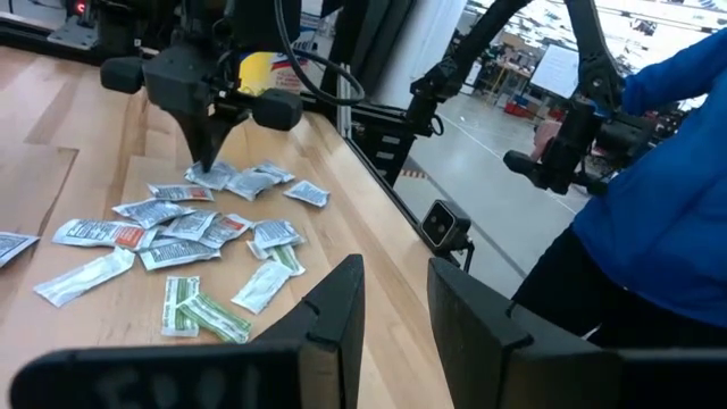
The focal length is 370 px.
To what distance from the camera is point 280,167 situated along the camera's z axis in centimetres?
47.4

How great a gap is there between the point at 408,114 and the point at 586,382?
2.633 feet

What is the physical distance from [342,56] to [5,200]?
55.9cm

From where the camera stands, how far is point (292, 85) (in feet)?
1.98

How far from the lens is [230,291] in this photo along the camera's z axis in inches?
10.84

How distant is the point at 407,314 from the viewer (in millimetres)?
322

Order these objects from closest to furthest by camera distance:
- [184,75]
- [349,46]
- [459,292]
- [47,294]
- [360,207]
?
[459,292] → [47,294] → [184,75] → [360,207] → [349,46]

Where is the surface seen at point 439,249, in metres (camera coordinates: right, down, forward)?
(0.082, 0.047, 0.417)

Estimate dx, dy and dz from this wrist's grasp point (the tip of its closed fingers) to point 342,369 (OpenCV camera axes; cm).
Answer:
(-1.4, 0.9, -4.5)

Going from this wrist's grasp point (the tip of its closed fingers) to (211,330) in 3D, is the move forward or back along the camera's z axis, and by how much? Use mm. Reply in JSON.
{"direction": "forward", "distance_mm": 132}

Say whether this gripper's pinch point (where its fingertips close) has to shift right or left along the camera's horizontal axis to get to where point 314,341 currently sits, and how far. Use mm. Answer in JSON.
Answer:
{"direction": "left", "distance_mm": 19}

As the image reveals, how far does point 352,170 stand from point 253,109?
0.21 m

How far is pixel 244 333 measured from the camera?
24.6cm

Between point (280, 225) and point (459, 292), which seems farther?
point (280, 225)

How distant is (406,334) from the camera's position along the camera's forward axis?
301 millimetres

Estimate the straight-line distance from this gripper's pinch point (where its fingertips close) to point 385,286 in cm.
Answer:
24.0

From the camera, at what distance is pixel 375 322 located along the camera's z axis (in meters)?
0.30

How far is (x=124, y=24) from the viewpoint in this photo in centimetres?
57.0

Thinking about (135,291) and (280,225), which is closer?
(135,291)

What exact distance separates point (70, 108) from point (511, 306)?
1.728 ft

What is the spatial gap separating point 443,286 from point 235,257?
25.4 centimetres

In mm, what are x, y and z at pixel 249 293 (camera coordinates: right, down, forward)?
(-88, 65, 277)

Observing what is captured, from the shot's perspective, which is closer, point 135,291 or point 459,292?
point 459,292

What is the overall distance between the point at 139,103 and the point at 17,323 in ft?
1.21

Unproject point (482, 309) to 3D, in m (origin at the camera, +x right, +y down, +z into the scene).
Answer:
(0.023, 0.020, 0.073)

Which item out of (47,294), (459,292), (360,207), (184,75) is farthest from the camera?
(360,207)

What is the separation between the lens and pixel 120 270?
0.25 m
